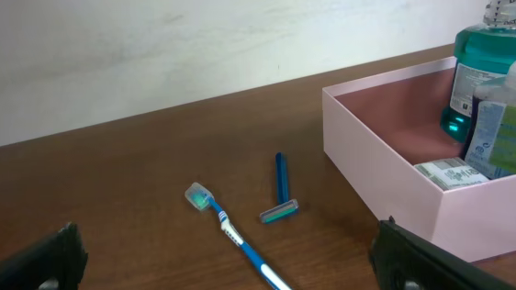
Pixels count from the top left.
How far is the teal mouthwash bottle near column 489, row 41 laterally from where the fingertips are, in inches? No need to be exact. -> 10 in to the right
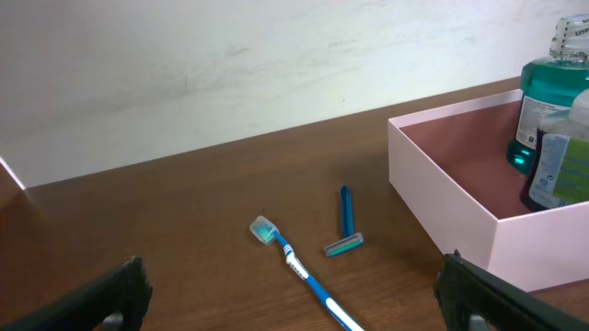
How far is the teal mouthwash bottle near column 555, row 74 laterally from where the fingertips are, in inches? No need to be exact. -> 10 in to the right
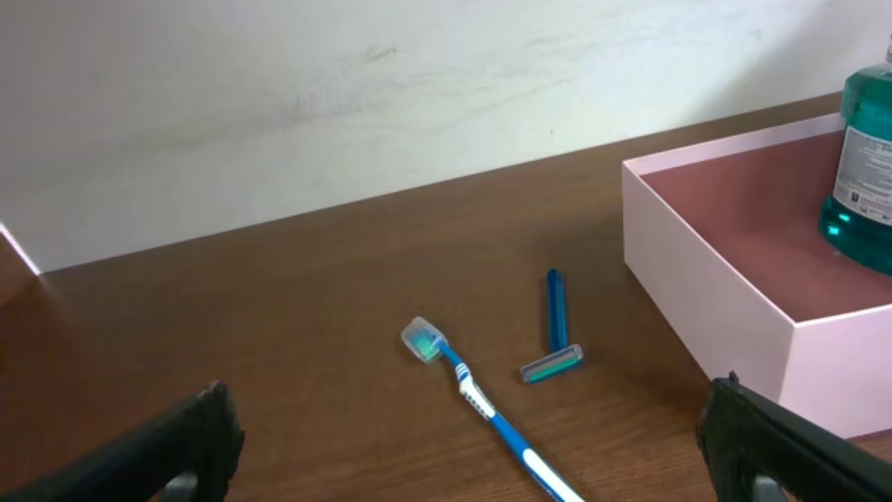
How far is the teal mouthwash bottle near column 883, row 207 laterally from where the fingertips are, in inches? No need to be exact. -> 11 in to the right
